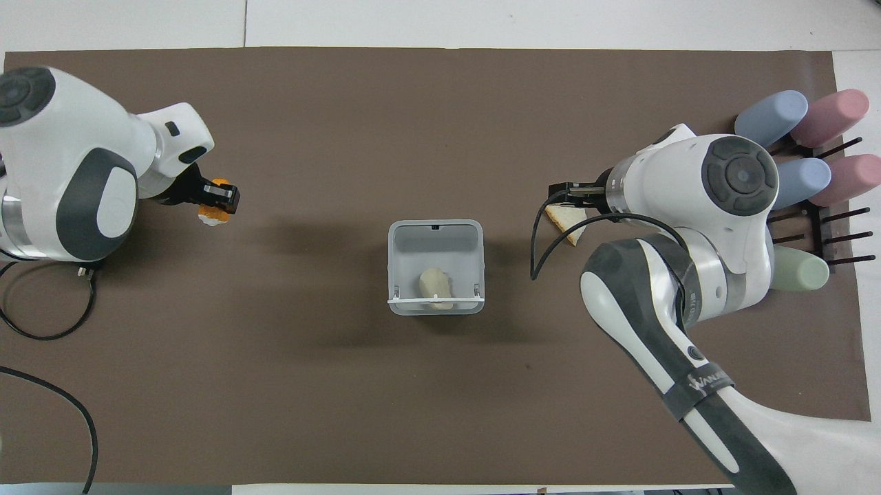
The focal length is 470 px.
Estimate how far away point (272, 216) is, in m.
0.87
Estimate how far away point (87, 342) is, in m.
0.84
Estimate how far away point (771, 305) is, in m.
0.84
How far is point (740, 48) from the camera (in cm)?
89.8
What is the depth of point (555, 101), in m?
0.89
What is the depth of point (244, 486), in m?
0.81
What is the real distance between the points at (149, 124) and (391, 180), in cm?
42.4
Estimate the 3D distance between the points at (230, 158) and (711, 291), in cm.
80.6
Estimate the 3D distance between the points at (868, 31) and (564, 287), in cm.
76.4
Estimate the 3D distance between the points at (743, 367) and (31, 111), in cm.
103.5
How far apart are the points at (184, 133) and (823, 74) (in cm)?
108.8
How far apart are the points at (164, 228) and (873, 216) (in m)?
1.29
